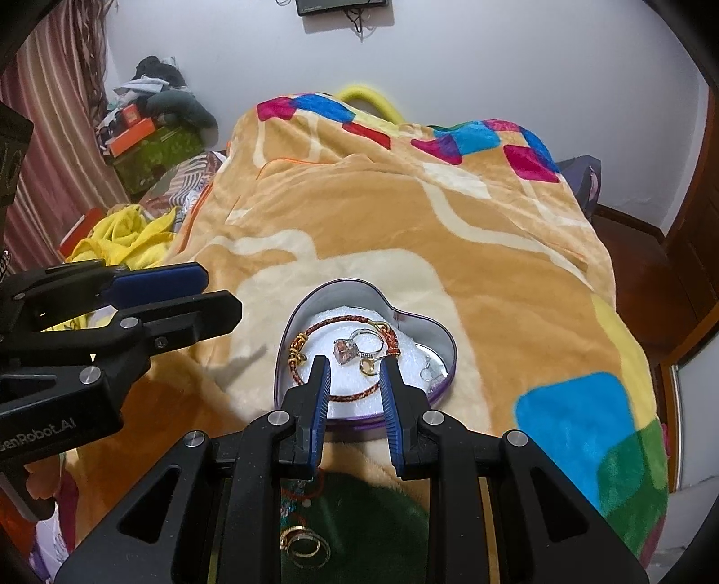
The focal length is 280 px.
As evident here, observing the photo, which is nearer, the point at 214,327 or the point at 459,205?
the point at 214,327

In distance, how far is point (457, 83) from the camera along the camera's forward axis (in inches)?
35.64

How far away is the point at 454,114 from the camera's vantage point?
103.3 centimetres

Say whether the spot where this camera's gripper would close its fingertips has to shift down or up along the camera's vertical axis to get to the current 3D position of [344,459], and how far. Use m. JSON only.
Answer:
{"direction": "down", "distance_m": 0.050}

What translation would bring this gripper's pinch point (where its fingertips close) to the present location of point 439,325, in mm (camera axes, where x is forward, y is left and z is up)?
(22, -49, 20)

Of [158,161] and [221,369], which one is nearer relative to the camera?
[221,369]

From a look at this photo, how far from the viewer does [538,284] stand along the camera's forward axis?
189 millimetres

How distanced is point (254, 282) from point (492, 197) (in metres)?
0.411

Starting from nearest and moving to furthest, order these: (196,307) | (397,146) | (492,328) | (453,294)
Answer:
(196,307) < (492,328) < (453,294) < (397,146)

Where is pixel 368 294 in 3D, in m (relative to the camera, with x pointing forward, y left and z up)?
(0.178, -0.011, 0.001)

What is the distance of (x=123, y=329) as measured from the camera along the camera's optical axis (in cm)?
6.5

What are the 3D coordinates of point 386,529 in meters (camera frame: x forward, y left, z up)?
(0.099, -0.018, -0.113)

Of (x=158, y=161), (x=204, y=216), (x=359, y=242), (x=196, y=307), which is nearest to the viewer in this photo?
(x=196, y=307)

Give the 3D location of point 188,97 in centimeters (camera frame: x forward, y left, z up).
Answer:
(106.8, 92.2, 113.7)

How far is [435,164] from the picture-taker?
488 mm

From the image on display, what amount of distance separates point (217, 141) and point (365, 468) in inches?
74.46

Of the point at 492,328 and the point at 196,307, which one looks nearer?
the point at 196,307

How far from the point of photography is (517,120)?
937 mm

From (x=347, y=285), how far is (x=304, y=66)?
1392 millimetres

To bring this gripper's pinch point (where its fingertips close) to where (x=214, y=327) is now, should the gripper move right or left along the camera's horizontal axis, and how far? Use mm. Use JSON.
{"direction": "left", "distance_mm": 57}

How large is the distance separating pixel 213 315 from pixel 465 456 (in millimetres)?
101

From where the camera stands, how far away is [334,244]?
23.5cm

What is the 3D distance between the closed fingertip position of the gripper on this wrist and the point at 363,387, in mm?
20

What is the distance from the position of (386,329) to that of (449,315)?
0.051 m

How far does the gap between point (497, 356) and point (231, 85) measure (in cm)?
171.2

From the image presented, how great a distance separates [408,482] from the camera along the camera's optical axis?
0.115 metres

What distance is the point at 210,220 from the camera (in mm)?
441
